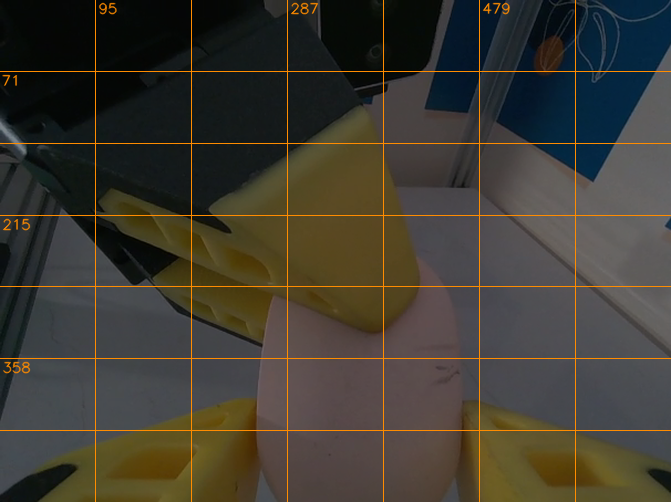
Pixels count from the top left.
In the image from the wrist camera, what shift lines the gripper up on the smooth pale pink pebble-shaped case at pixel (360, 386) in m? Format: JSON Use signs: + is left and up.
{"left_m": 0.000, "up_m": 0.017}

